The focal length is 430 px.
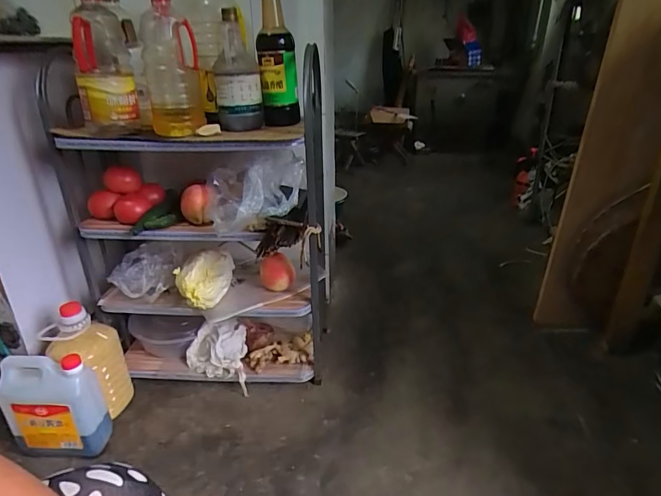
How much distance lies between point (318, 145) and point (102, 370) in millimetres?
645

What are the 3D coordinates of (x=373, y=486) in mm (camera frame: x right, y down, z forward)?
(78, 436, 791)

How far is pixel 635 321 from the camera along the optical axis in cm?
102.6

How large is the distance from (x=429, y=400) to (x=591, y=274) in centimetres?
49.7

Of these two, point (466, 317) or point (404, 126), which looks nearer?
point (466, 317)

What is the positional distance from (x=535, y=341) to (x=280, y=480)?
68.5 centimetres

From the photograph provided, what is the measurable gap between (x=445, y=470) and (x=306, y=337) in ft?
1.355

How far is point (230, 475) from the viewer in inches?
32.07

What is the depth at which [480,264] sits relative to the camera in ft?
4.881

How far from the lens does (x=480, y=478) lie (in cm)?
79.5

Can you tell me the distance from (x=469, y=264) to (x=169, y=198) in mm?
1006

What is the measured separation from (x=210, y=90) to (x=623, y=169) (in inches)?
34.82

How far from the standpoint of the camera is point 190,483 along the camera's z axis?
0.800 metres

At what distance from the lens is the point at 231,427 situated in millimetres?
910

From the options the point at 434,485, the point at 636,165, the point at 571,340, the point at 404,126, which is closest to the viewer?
the point at 434,485

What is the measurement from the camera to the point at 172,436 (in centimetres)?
89.6

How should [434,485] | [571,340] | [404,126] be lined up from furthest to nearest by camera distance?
[404,126] → [571,340] → [434,485]

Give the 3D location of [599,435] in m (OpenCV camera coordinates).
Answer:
(0.540, 0.376, 0.867)

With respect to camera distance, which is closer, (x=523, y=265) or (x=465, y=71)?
(x=523, y=265)

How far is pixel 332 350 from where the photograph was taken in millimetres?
1107

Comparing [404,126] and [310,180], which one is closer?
[310,180]

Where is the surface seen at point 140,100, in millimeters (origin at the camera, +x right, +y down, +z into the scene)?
(-385, -299, 876)

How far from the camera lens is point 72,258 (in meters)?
1.005
